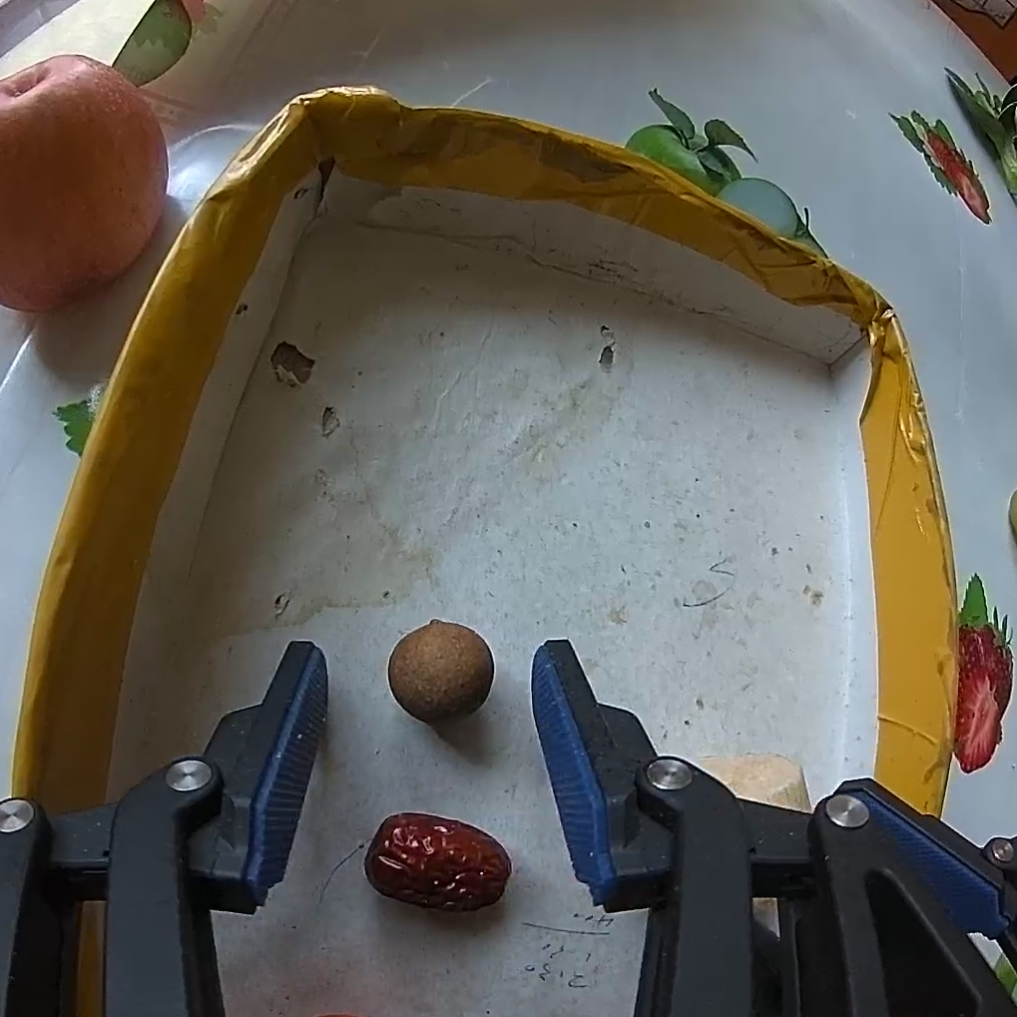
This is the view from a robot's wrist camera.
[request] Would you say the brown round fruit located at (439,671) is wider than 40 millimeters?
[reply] no
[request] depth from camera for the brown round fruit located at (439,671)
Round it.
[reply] The depth is 11 centimeters.
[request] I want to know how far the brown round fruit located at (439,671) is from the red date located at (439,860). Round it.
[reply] Roughly 4 centimeters.
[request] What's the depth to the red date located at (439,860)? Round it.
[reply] Estimated at 10 centimeters.
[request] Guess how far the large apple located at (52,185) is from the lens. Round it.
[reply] Close to 11 centimeters.
